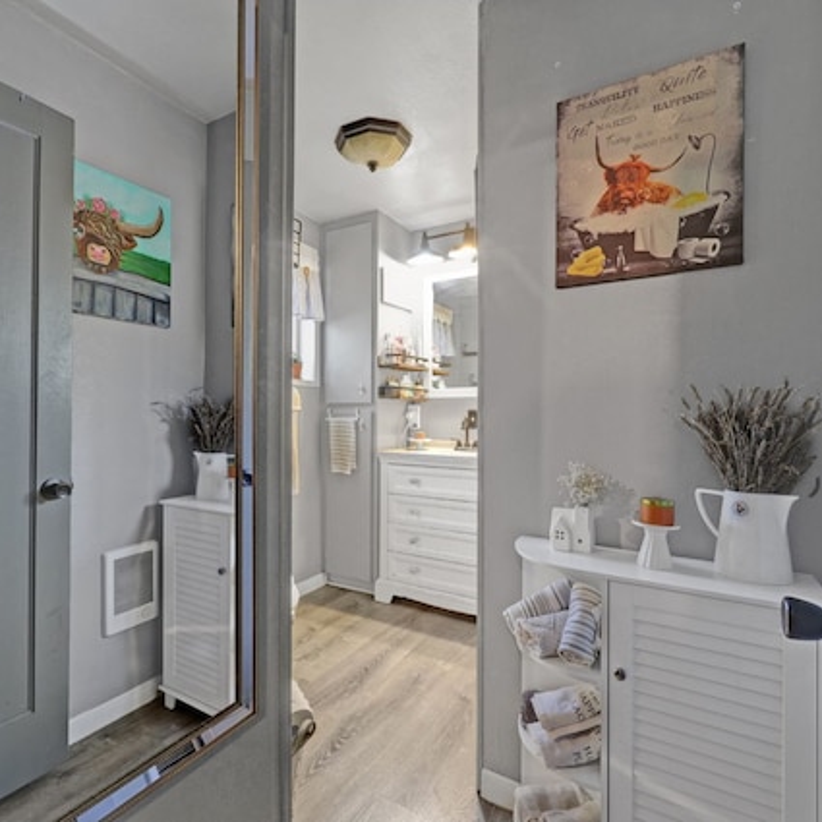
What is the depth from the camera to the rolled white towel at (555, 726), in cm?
140.4
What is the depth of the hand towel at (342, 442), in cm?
359.2
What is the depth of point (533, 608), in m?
1.494
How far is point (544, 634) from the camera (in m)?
1.412
